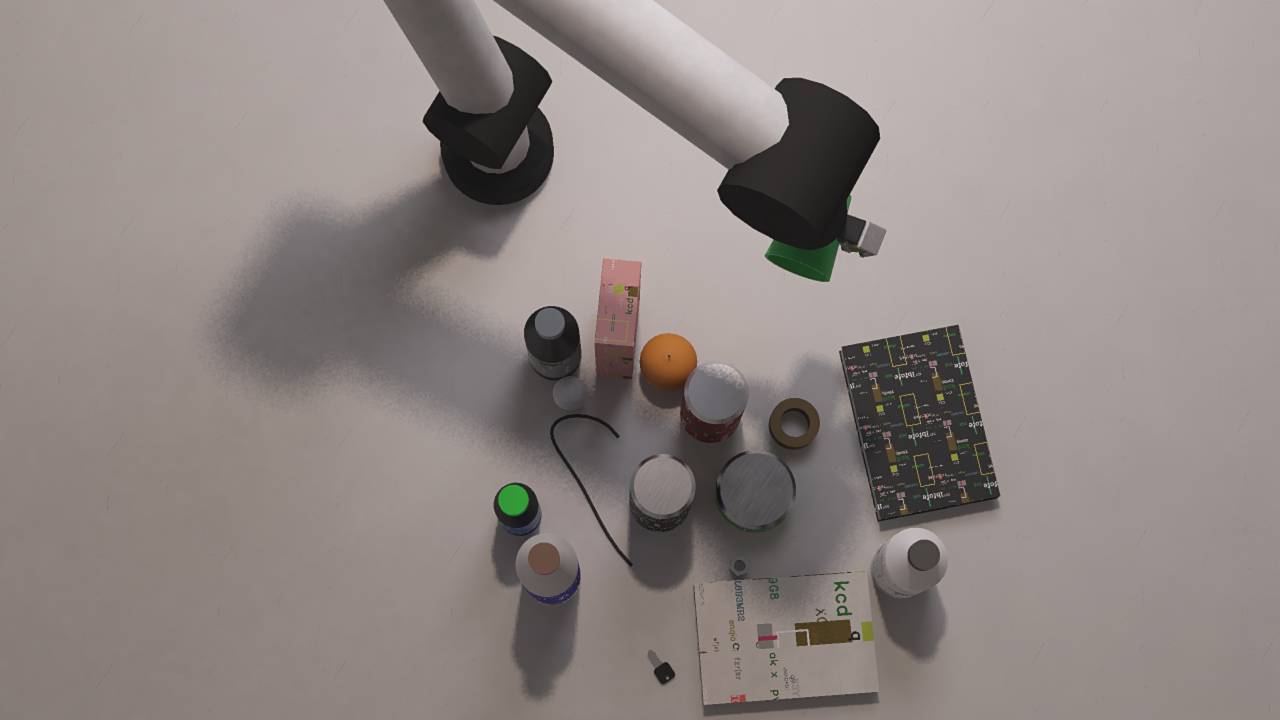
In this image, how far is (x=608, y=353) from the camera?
5.413 ft

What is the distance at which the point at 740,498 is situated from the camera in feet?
5.592

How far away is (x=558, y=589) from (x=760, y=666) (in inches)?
9.83

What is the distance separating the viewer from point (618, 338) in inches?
63.52

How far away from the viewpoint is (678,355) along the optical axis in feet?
5.629

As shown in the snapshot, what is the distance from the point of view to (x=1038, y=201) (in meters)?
1.818

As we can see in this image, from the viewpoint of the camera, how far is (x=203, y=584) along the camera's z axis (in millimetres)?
1713

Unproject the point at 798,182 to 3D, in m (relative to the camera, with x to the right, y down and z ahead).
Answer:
(0.124, -0.138, 1.259)

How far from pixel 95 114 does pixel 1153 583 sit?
1.278m

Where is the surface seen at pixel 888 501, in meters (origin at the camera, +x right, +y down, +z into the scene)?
(0.264, 0.151, 1.719)

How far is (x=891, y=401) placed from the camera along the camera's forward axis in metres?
1.742

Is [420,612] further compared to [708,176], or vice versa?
[708,176]

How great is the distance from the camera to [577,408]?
174.2 centimetres

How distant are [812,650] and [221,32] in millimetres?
961

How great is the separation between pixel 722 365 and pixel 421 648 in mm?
437

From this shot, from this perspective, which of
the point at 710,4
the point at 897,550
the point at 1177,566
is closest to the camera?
the point at 897,550

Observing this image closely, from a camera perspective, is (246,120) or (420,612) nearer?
(420,612)
